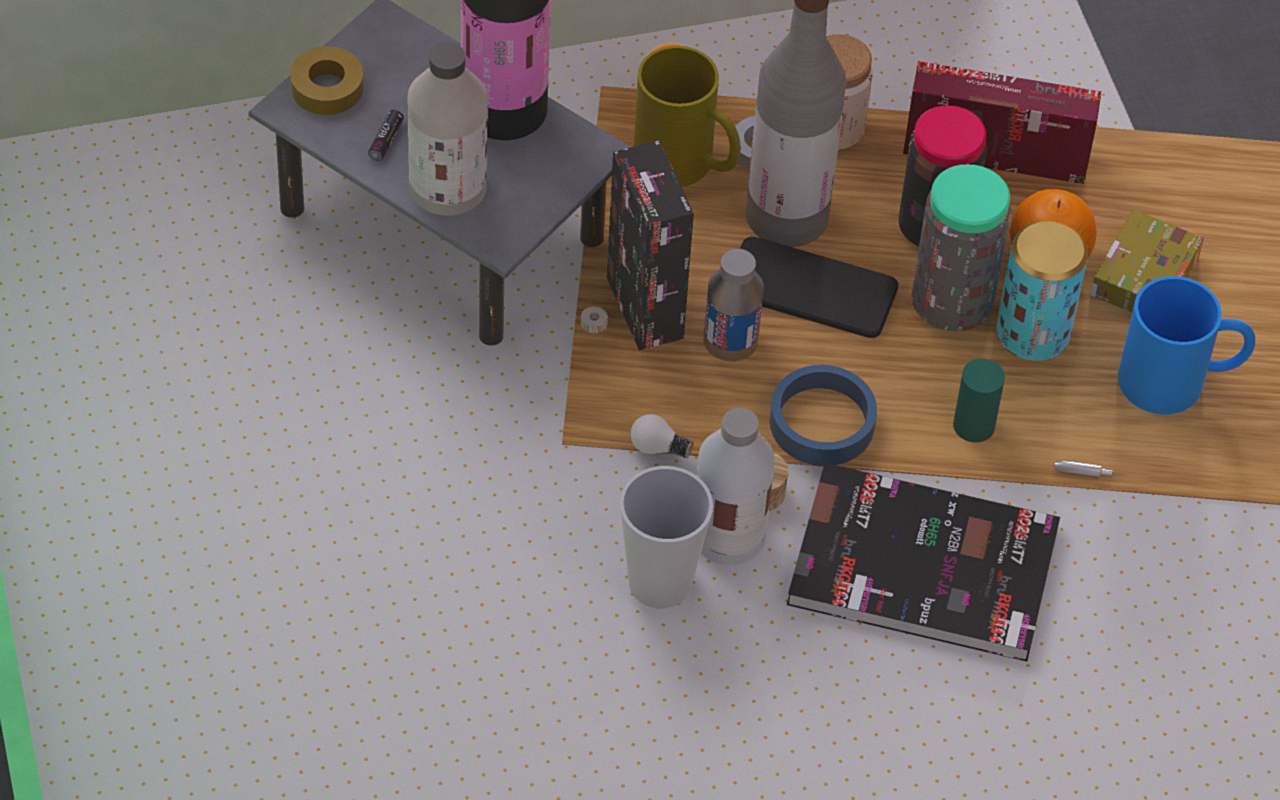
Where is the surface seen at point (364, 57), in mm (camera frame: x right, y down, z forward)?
(-245, -304, 3200)

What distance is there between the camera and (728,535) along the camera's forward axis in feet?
9.88

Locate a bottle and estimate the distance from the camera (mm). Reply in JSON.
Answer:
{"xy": [733, 307], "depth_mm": 3113}

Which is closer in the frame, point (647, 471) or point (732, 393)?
point (647, 471)

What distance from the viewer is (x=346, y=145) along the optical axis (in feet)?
10.29

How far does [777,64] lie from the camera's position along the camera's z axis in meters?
3.10

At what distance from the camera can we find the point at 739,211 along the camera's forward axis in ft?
10.75

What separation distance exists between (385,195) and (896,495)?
510 mm

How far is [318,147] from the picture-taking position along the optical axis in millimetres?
3135

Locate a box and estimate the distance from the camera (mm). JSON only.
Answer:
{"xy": [1144, 258], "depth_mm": 3227}

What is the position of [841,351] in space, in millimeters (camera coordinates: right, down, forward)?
(178, -43, 3185)

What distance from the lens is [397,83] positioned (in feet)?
10.44

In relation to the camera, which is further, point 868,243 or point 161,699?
point 868,243

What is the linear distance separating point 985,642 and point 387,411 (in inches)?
21.96

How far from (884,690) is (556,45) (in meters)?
0.91

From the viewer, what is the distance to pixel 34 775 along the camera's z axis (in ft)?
8.61

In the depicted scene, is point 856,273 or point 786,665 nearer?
point 786,665

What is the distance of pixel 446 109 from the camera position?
3.00 m

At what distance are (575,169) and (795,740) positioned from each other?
1.791 feet
